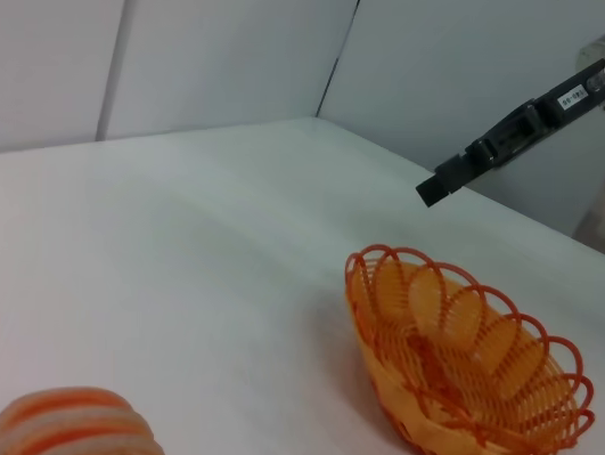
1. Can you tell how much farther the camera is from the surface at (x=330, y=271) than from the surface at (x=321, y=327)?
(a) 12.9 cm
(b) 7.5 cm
b
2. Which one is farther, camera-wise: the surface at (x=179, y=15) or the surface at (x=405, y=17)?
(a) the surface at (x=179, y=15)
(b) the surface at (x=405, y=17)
b
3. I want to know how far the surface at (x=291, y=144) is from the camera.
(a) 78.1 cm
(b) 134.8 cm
a
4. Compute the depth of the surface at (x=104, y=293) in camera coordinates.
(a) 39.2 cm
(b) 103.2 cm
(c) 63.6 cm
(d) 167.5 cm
a
